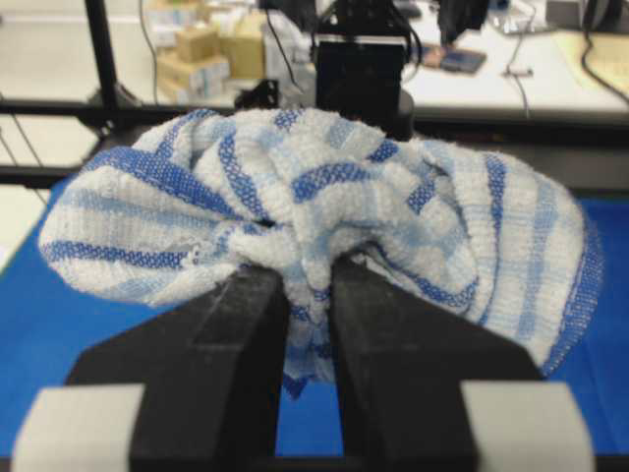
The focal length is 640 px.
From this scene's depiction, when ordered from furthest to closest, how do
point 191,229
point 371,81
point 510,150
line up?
point 510,150, point 371,81, point 191,229

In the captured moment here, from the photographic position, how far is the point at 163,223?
14.6 centimetres

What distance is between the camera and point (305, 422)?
468 mm

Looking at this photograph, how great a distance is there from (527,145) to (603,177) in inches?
4.16

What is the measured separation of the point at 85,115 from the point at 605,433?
86.7 cm

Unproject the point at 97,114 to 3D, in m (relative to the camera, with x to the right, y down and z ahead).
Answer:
(-0.336, -0.207, 1.007)

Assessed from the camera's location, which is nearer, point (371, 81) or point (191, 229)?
point (191, 229)

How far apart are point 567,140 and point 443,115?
161 millimetres

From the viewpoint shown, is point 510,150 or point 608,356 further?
point 510,150

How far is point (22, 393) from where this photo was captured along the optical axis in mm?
492

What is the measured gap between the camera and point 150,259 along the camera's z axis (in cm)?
14.5

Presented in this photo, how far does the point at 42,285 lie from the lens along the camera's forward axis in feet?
1.957

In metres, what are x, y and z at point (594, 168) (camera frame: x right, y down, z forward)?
(0.338, -0.092, 0.761)

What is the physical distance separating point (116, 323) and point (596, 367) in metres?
0.398

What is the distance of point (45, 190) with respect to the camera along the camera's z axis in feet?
2.662

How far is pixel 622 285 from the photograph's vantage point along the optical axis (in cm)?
58.2

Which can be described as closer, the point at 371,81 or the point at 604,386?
the point at 604,386

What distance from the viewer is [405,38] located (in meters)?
0.579

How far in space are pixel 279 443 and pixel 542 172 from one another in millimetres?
482

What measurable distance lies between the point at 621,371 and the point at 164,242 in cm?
46.1

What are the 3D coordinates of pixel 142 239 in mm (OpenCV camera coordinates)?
(-38, -1, 145)

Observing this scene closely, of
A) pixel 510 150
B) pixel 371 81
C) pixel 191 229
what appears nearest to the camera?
pixel 191 229

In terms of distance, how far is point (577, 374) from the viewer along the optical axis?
19.61 inches
